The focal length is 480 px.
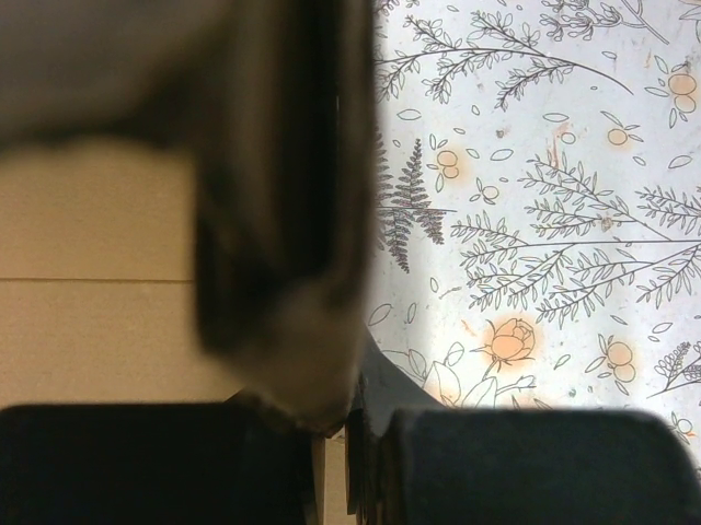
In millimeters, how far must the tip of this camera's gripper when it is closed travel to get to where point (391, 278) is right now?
58

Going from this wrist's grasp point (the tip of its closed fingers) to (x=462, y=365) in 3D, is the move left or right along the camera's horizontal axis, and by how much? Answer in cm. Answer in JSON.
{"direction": "right", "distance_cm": 5.0}

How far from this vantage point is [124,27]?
0.724ft

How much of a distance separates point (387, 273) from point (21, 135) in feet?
0.58

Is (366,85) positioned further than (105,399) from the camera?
Yes

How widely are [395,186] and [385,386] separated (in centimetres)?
13.5

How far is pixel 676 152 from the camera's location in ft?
0.71

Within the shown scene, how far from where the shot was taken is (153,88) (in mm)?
215

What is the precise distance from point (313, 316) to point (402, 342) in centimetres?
3.8

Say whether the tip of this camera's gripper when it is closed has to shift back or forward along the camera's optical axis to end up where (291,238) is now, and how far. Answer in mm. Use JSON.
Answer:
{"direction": "forward", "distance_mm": 54}

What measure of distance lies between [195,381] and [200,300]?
33mm

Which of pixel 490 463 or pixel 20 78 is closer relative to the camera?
pixel 490 463

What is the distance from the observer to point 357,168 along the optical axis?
211 millimetres

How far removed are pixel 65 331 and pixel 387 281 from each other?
13.4 centimetres

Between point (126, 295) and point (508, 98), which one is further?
point (508, 98)

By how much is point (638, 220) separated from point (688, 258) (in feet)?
0.09

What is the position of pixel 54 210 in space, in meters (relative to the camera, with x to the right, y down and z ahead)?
(-0.129, -0.023, 0.201)

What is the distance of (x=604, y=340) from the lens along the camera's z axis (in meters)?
0.20

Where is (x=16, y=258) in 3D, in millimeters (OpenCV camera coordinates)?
(-141, -2, 196)

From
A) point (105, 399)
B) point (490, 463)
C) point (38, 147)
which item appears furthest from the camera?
point (38, 147)

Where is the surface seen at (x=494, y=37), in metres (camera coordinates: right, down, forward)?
(0.068, -0.107, 0.226)

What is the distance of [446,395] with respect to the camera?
0.631ft

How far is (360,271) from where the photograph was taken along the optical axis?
202 mm

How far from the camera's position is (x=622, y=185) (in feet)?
0.70

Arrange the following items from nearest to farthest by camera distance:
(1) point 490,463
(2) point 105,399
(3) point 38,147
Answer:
(1) point 490,463
(2) point 105,399
(3) point 38,147

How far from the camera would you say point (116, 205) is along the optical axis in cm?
20.3

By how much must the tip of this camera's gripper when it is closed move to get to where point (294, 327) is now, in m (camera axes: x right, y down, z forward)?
(-0.019, 0.007, 0.046)
